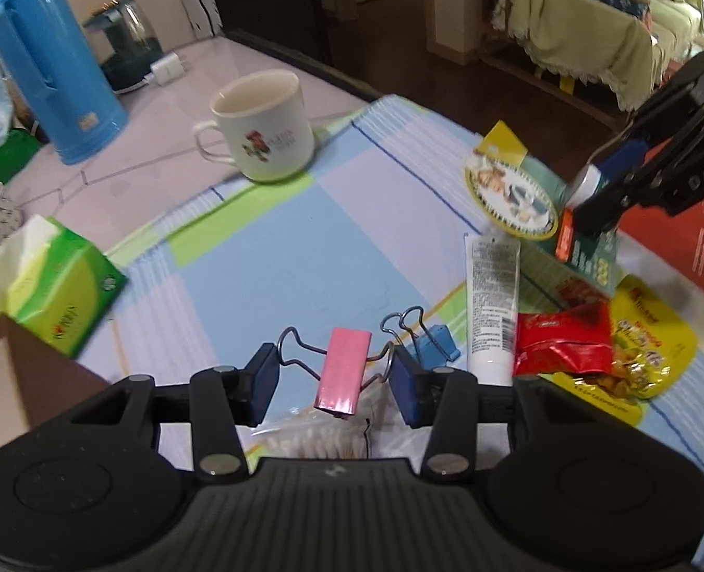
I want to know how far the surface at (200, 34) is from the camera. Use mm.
879 millimetres

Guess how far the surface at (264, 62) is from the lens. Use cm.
51.3 centimetres

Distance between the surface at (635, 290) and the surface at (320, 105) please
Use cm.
38.1 centimetres

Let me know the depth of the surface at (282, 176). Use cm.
34.2 centimetres

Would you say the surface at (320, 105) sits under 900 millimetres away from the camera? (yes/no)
Yes

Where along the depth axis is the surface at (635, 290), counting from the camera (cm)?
22.5 centimetres

